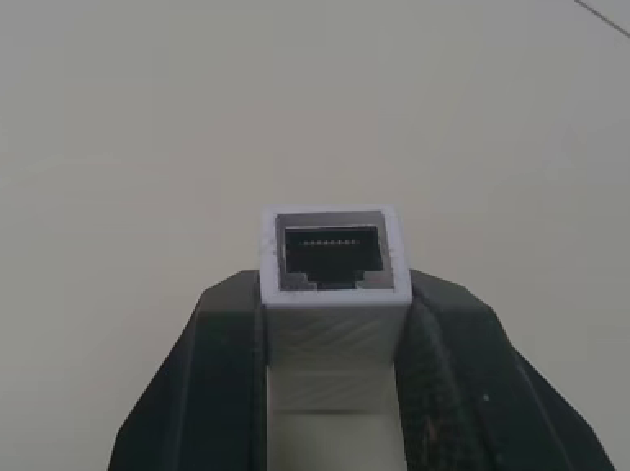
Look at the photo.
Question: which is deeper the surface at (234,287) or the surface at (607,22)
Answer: Between the surface at (234,287) and the surface at (607,22), the object deeper in the scene is the surface at (607,22).

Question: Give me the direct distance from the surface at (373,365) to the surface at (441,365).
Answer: Between the surface at (373,365) and the surface at (441,365), the distance is 2.4 centimeters.

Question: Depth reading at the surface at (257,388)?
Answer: The surface at (257,388) lies at roughly 6.5 centimeters from the camera.

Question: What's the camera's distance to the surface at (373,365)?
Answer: Measured from the camera, the surface at (373,365) is 9.4 centimeters away.

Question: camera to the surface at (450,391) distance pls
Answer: As far as I can tell, the surface at (450,391) is 6.8 centimeters from the camera.

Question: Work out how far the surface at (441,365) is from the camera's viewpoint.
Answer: From where the picture was taken, the surface at (441,365) is about 7.0 centimeters away.

